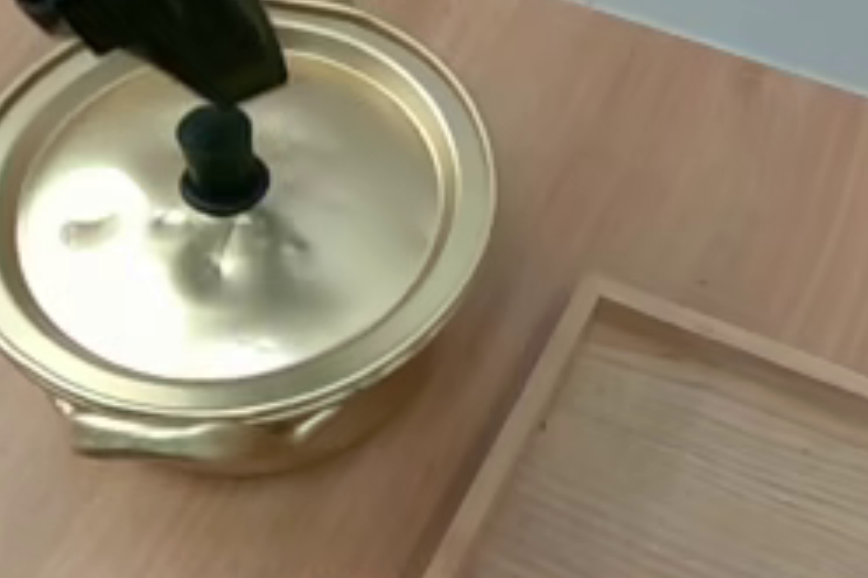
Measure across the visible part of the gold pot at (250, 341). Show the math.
Physical size ≈ 16.5 cm
Edges: (35, 378), (438, 64)
Size in pixels = √((438 - 35)² + (378 - 64)²) = 511 px
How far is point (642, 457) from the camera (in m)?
0.452
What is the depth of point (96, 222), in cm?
42.1
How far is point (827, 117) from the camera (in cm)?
55.4
